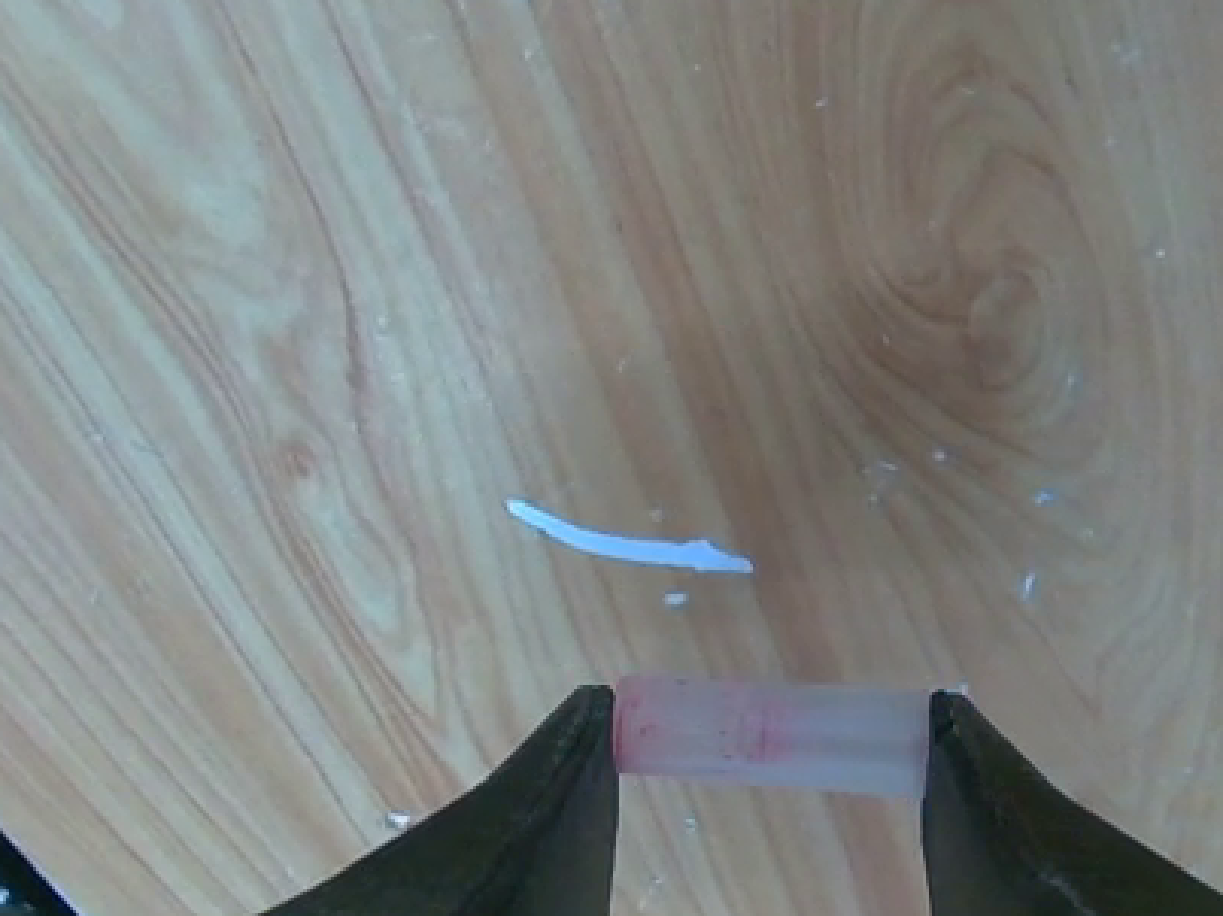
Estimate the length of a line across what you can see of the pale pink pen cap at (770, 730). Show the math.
Physical size: about 1.2 cm
Endpoints: (768, 785), (773, 685)
Size in the image = sqrt((773 - 768)^2 + (785 - 685)^2) = 100 px
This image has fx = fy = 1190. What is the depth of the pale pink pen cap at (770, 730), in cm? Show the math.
Distance from the camera = focal length * physical size / size in the image = 1190 * 1.2 / 100 = 14.3 cm
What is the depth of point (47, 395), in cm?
14.7
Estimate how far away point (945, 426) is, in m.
0.156
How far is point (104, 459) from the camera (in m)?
0.152
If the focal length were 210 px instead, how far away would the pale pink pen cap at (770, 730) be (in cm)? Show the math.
Distance from the camera = focal length * physical size / size in the image = 210 * 1.2 / 100 = 2.5 cm
